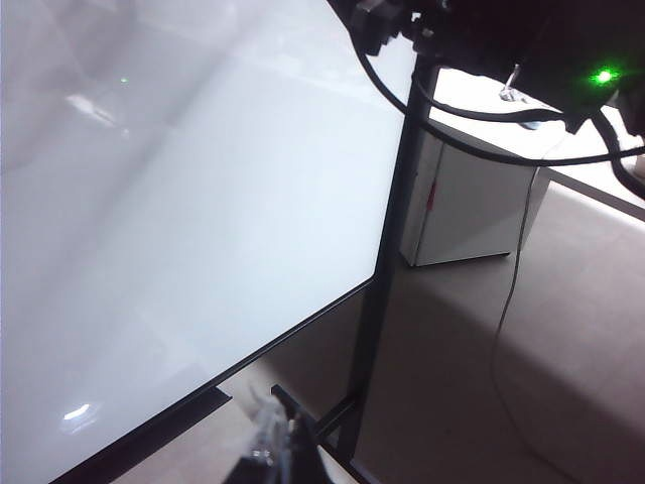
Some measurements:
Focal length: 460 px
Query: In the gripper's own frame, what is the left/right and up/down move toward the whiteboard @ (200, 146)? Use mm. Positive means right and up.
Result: (-108, -41)
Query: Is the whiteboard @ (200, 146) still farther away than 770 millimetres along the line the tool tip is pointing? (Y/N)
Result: N
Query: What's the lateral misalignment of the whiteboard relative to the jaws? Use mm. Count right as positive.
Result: -108
